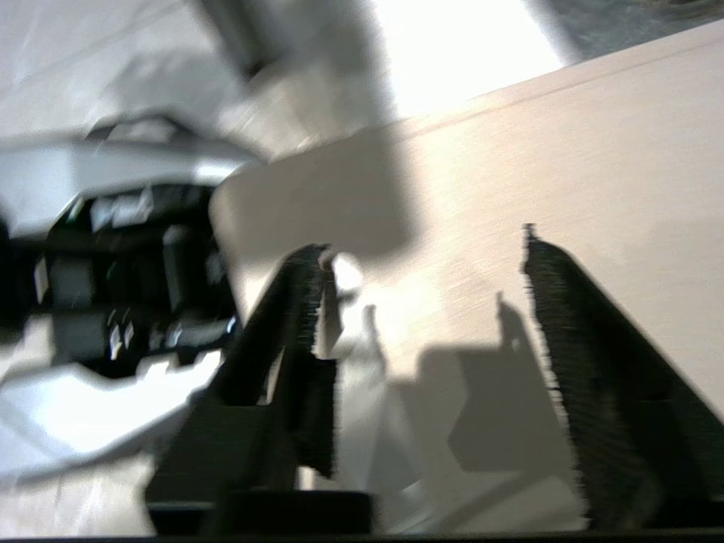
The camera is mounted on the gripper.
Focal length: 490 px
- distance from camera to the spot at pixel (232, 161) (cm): 87.1
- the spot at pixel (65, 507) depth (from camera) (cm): 103.9
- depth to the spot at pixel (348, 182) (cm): 20.7
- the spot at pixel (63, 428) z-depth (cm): 80.2
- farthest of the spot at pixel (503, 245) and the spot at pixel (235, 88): spot at pixel (235, 88)
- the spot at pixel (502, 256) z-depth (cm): 20.0
